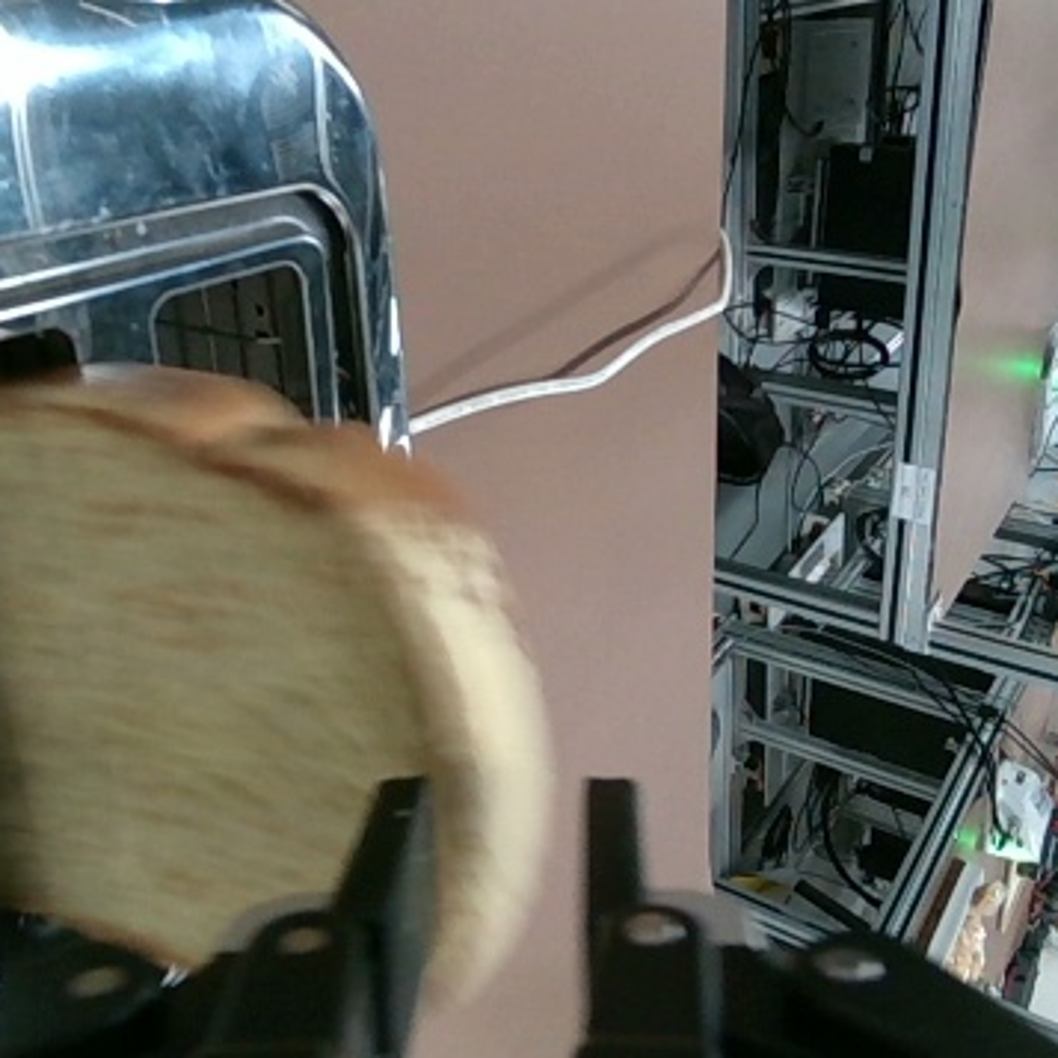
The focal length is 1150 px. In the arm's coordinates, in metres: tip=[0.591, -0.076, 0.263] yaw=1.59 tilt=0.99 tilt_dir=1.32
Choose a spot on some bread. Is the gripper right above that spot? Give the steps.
Bread: pixel (167, 656)
Where the gripper would land: (509, 840)
Error right in the picture: about -0.014 m
Error up in the picture: about 0.019 m
Picture right, in the arm's axes = (cos(yaw), sin(yaw)) = (cos(1.59), sin(1.59)) = (-0.019, 1.000)
Picture up, in the arm's axes = (-sin(yaw), cos(yaw)) = (-1.000, -0.019)
Move = error right * picture right + error up * picture up = -0.014 * (-0.019, 1.000) + 0.019 * (-1.000, -0.019) = (-0.019, -0.014) m
Goal = tip + move = (0.591, -0.076) + (-0.019, -0.014) = (0.572, -0.090) m
Distance to move = sqrt((-0.019)^2 + (-0.014)^2) = 0.024 m
Lined up (within 0.02 m)? 0.024 >= 0.02, so no
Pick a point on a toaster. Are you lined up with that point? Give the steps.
Toaster: pixel (78, 96)
Where the gripper would land: (509, 840)
Error right in the picture: about 0.007 m (as if seen from straight overhead; perspective puts the point's pixel left of the landing spot)
Error up in the picture: about 0.100 m
Picture right, in the arm's axes = (cos(yaw), sin(yaw)) = (cos(1.59), sin(1.59)) = (-0.019, 1.000)
Picture up, in the arm's axes = (-sin(yaw), cos(yaw)) = (-1.000, -0.019)
Move = error right * picture right + error up * picture up = 0.007 * (-0.019, 1.000) + 0.100 * (-1.000, -0.019) = (-0.100, 0.005) m
Goal = tip + move = (0.591, -0.076) + (-0.100, 0.005) = (0.491, -0.071) m
Distance to move = sqrt((-0.100)^2 + 0.005^2) = 0.100 m
Lined up (within 0.02 m)? 0.100 >= 0.02, so no
